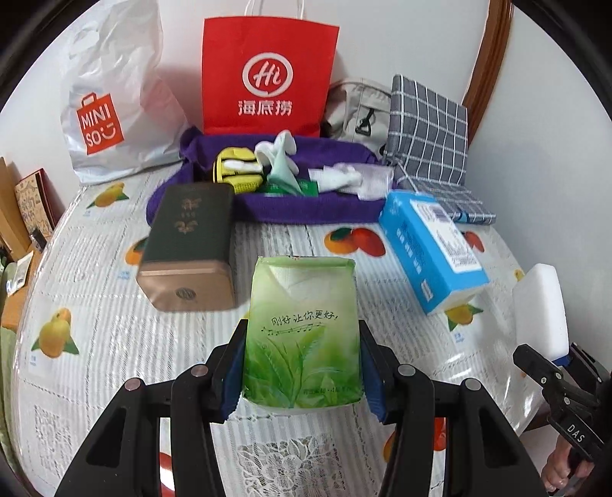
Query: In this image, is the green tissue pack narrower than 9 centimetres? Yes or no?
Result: Yes
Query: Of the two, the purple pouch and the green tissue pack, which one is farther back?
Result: The purple pouch
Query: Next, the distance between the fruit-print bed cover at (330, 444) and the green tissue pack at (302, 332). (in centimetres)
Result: 12.6 centimetres
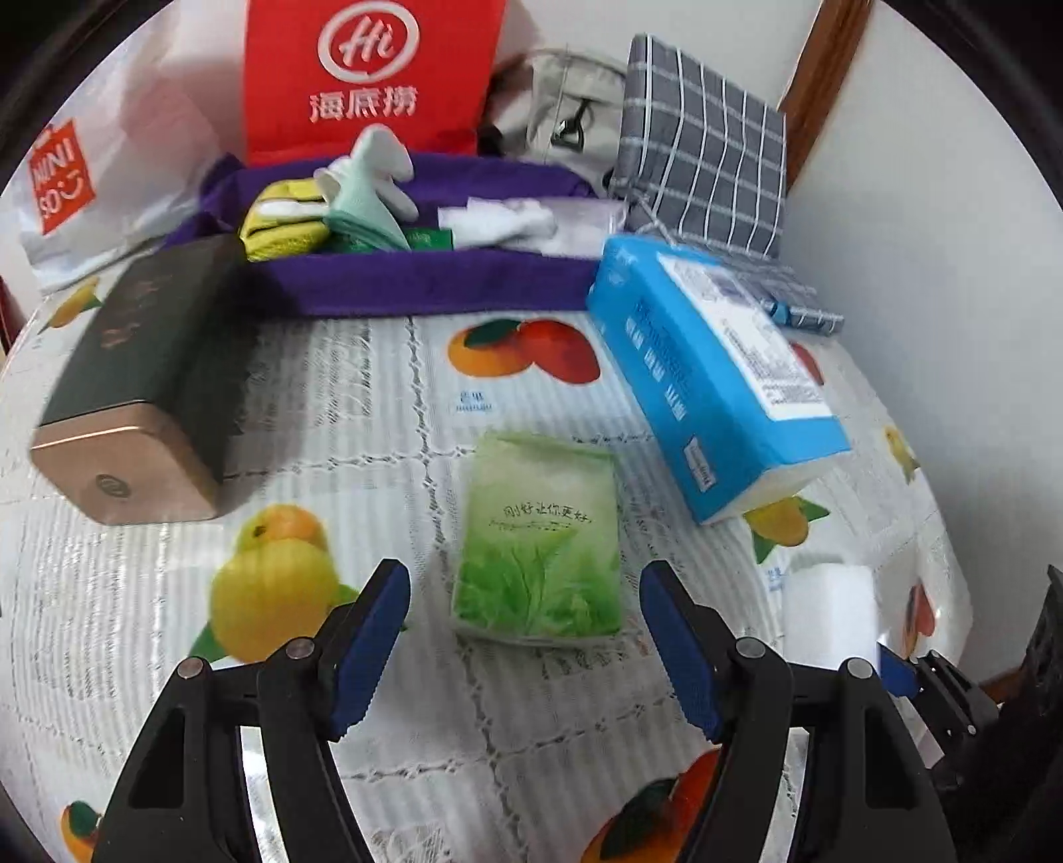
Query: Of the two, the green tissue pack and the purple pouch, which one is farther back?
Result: The purple pouch
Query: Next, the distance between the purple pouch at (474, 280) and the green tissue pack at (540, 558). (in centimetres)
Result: 15.3 centimetres
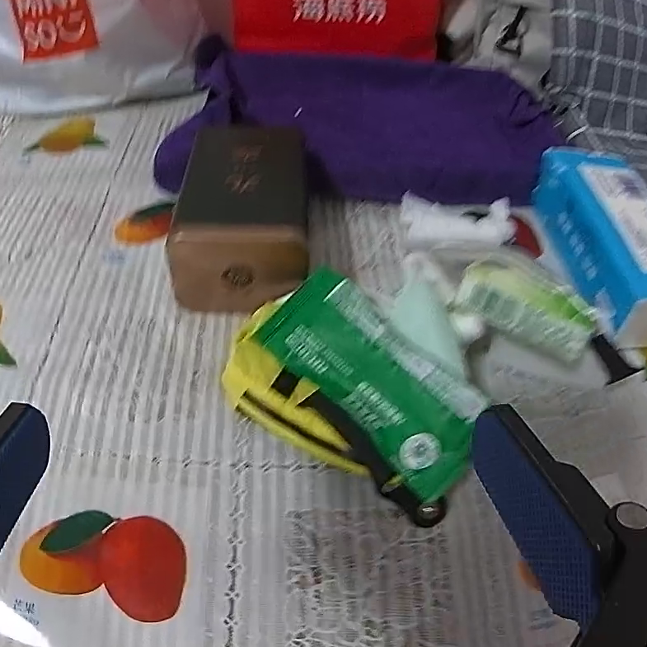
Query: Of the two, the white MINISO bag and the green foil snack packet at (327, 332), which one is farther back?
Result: The white MINISO bag
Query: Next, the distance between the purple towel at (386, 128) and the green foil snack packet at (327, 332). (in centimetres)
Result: 28.5 centimetres
